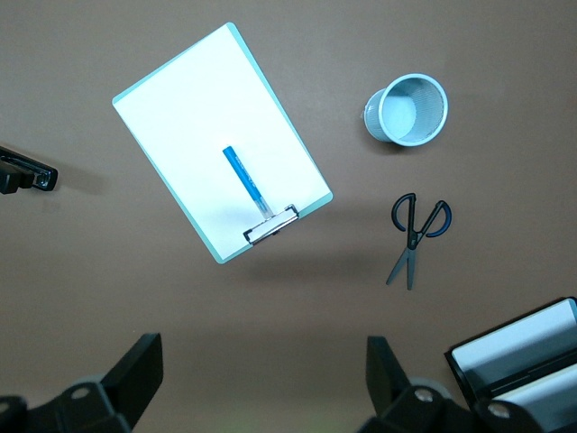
Between pixel (187, 346) and pixel (72, 25), the greater distance from the camera belongs to pixel (187, 346).
The camera sees pixel (211, 59) at a depth of 523mm.
The difference in camera distance, pixel (273, 128) minus pixel (415, 405), is 442mm.
Comparing pixel (452, 389) with pixel (141, 114), the object at greater depth is pixel (452, 389).
